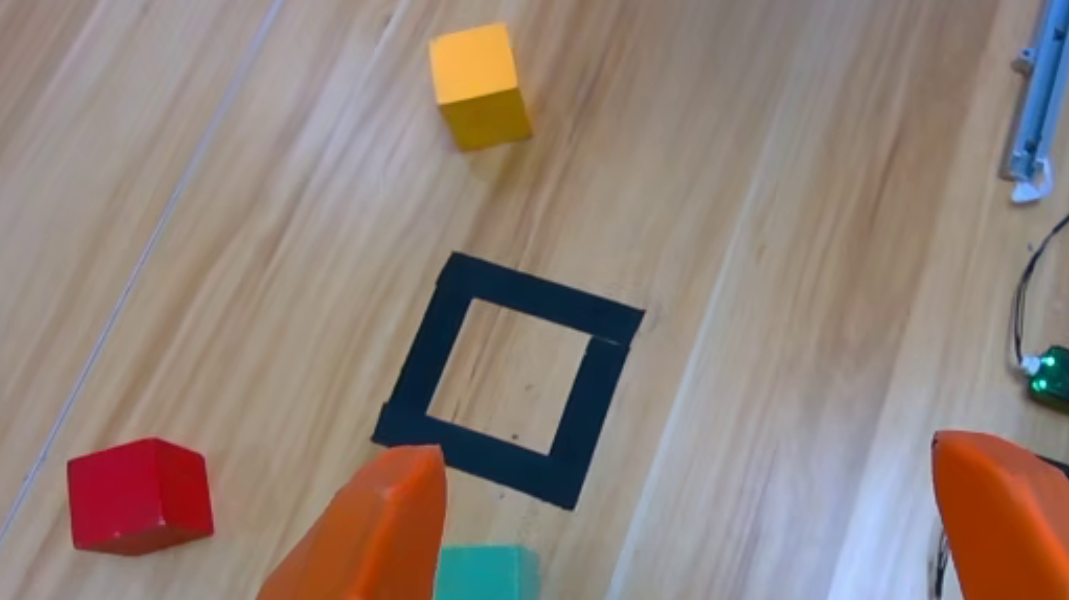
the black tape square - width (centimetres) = 10
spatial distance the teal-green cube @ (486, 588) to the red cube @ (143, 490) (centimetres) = 16
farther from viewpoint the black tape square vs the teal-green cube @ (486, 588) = black tape square
